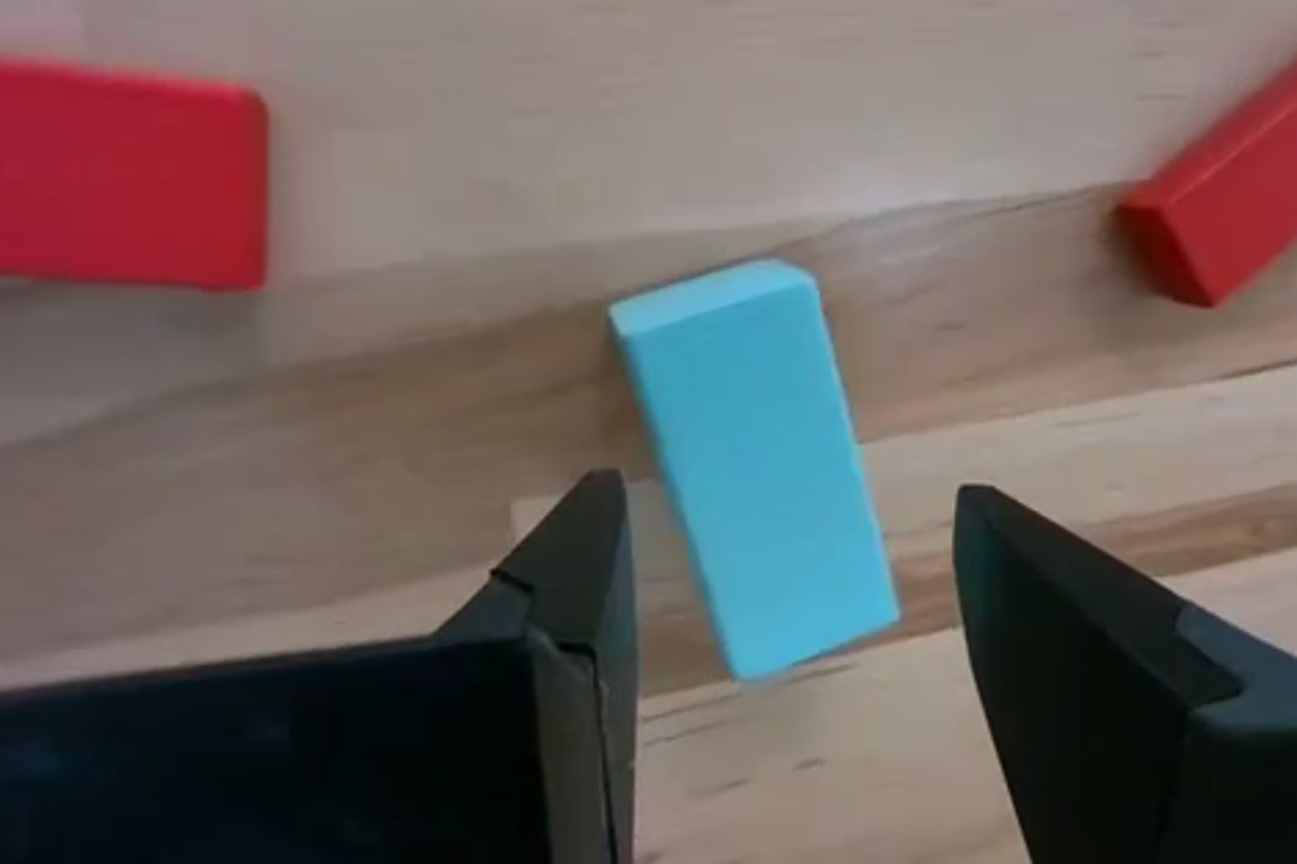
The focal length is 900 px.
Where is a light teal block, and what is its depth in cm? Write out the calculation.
Position in the image: (724, 335)
Endpoints: (672, 495), (850, 435)
Apparent span = √((850 − 672)² + (495 − 435)²) = 188 px
Physical span ≈ 2.8 cm
Distance from the camera = focal length × physical span ÷ apparent span = 900 × 2.8 ÷ 188 = 13.4 cm
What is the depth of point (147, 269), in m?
0.120
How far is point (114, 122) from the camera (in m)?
0.116
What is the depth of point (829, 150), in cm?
15.4
